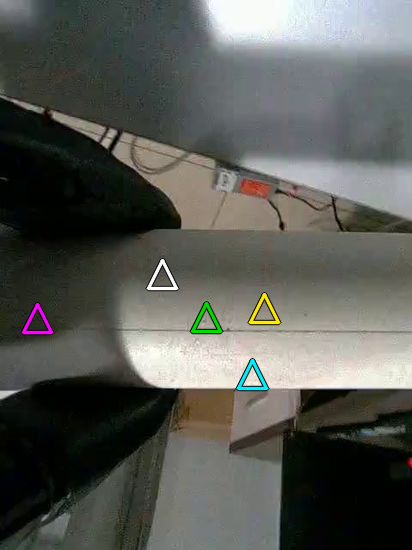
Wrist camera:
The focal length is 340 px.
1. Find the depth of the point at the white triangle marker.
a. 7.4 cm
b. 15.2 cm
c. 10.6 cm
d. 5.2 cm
a
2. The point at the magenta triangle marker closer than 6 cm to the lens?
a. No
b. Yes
a
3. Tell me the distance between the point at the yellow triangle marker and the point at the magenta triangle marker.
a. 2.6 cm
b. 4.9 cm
b
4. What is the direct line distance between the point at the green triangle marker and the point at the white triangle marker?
1.3 cm
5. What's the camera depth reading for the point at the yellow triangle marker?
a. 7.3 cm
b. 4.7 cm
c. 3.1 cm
a
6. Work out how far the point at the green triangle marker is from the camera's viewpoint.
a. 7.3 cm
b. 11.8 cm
a
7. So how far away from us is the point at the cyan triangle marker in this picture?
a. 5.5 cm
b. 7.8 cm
b
